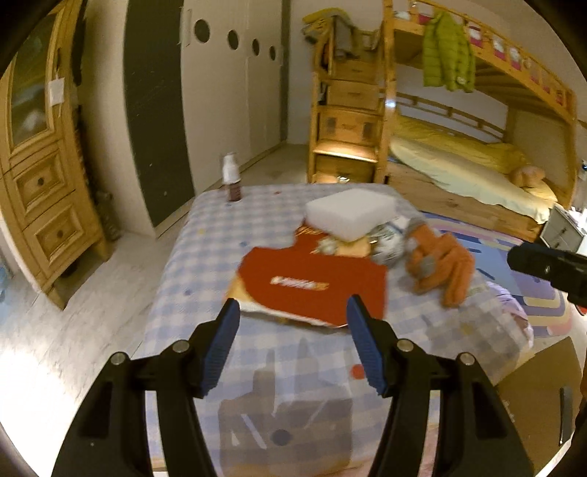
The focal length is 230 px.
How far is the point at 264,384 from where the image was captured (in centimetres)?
15.9

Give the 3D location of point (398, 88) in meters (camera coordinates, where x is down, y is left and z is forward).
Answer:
(-1.819, -1.209, 1.886)

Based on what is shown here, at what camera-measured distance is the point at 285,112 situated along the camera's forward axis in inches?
91.53

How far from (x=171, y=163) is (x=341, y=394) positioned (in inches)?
47.98

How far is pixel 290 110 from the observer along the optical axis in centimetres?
241.0

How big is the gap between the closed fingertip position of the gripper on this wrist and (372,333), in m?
0.057

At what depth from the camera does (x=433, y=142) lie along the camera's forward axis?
68.40 inches

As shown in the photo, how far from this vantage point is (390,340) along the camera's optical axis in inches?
3.10

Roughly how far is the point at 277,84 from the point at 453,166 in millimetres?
1865

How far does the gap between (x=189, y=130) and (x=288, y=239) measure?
44.30 inches

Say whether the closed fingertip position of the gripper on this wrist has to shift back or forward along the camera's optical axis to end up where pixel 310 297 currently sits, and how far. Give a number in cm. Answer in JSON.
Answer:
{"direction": "forward", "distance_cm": 6.9}

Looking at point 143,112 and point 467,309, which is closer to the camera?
point 467,309

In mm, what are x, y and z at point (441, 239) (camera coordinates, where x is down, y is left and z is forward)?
(-10, -176, 226)

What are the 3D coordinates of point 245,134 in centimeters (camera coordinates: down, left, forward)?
(-92.9, 38.9, 165.3)

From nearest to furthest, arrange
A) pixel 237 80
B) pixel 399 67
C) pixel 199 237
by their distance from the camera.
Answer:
pixel 199 237 → pixel 237 80 → pixel 399 67

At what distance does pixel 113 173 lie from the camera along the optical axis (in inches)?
32.59

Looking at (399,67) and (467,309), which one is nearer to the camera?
(467,309)

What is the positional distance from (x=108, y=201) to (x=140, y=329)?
0.798 metres

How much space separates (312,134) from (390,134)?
18.64 inches

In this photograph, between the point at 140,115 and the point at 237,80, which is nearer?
the point at 140,115

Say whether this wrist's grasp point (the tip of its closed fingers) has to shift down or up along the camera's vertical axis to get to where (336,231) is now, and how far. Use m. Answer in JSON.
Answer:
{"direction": "up", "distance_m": 0.052}

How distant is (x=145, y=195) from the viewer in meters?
0.886

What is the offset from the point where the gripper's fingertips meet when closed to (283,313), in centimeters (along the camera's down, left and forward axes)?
(2.3, 0.8, 6.2)

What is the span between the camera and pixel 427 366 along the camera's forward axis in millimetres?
61

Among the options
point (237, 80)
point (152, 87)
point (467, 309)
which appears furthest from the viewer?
point (237, 80)

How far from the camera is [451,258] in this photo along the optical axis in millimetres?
217

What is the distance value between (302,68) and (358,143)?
148.6 centimetres
